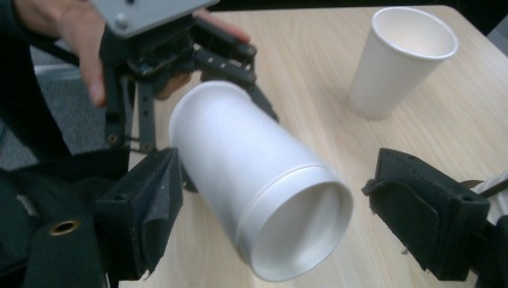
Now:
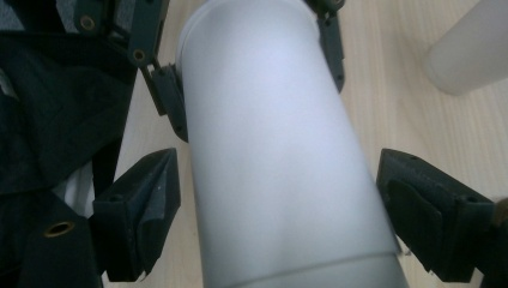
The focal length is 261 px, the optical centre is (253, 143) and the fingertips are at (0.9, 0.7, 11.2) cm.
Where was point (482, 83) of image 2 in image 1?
[396, 102]
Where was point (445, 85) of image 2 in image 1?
[368, 114]
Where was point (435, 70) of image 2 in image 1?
[356, 104]
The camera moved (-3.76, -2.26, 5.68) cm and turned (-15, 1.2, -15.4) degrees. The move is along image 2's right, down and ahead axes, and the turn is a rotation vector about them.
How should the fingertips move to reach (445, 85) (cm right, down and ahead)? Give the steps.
Same point in image 1: (368, 114)
Lens distortion: small
With the camera's turn undone = (368, 114) rotated by (15, -1.2, 15.4) degrees = (380, 76)
Shift in x = 380 - 445 = -65 px
Pixels from centre = 380 - 253 = 127 px
Depth = (focal length × move right - pixels from centre × move ahead) / shift = (261 × (-3.76) - 127 × 5.68) / (-65) = (-981.36 - 721.36) / (-65) = -1702.72 / (-65) = 26.2 cm
Right of the camera = (x - centre x) × depth / focal length = (445 - 253) × 26.2 / 261 = 19.3 cm
Down from the camera = (y - centre y) × depth / focal length = (85 - 143) × 26.2 / 261 = -5.8 cm
Offset = (right, down, depth) - fingertips = (19.3, -5.8, 26.2) - (0.9, 0.7, 11.2) = (18.4, -6.5, 15.0) cm
Would the fingertips close on that exact spot? no
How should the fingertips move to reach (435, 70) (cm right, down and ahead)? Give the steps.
Same point in image 1: (356, 104)
Lens distortion: small
With the camera's turn undone = (356, 104) rotated by (15, -1.2, 15.4) degrees = (372, 62)
Shift in x = 372 - 435 = -63 px
Pixels from centre = 372 - 253 = 119 px
Depth = (focal length × move right - pixels from centre × move ahead) / shift = (261 × (-3.76) - 119 × 5.68) / (-63) = (-981.36 - 675.92) / (-63) = -1657.28 / (-63) = 26.3 cm
Right of the camera ≈ 18.5 cm
Down from the camera ≈ -7.5 cm
Offset = (right, down, depth) - fingertips = (18.5, -7.5, 26.3) - (0.9, 0.7, 11.2) = (17.6, -8.2, 15.1) cm
Would the fingertips close on that exact spot? no
